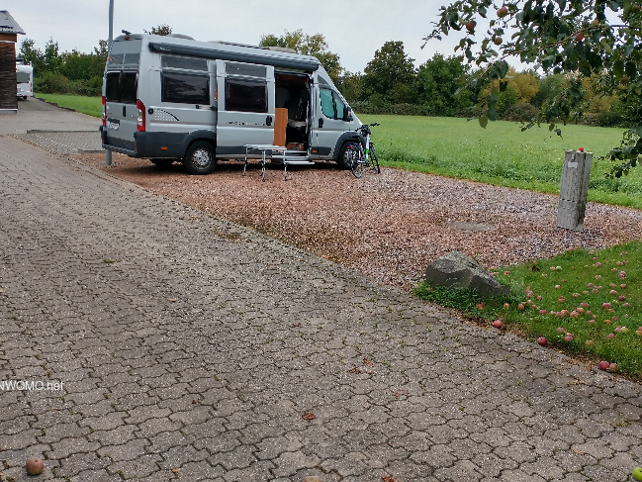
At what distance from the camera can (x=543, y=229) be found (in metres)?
10.6

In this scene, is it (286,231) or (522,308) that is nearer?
(522,308)

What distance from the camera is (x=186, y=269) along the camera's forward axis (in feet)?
25.1

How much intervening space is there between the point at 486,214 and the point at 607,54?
8167 mm

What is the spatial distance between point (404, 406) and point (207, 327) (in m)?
2.07

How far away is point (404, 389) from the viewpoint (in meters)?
4.81

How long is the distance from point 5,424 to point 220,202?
826 centimetres

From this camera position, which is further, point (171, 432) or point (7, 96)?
point (7, 96)

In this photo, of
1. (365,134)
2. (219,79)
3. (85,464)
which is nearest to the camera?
(85,464)

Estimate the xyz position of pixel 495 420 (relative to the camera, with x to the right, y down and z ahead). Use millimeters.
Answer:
(1133, 1164, 4393)

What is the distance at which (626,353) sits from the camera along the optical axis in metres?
5.40

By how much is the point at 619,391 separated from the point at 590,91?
12.0 ft

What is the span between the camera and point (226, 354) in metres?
5.29

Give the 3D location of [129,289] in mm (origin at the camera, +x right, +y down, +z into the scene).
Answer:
(-1925, 485, 6798)

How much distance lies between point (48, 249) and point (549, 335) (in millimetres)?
5766

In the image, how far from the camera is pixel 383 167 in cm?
1922

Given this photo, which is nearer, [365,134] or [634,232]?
[634,232]

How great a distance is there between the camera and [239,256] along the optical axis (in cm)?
839

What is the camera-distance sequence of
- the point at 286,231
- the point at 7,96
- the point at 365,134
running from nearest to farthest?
the point at 286,231 < the point at 365,134 < the point at 7,96

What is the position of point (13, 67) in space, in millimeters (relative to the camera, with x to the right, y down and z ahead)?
(-15895, -8952, 34757)

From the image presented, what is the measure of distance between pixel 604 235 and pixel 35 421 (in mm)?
8753

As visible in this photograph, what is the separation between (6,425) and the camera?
13.4ft

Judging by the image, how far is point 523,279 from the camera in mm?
7438
